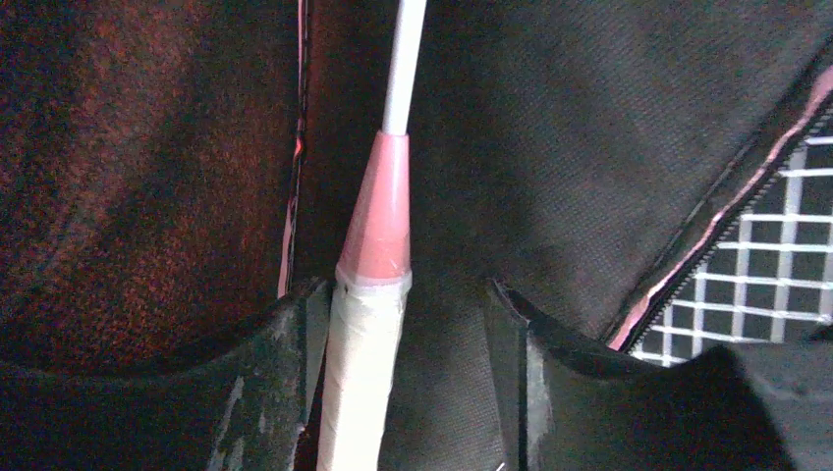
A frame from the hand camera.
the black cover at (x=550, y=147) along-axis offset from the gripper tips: 3.5 centimeters
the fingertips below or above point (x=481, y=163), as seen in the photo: below
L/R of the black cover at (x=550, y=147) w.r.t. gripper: right
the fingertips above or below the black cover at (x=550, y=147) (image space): below
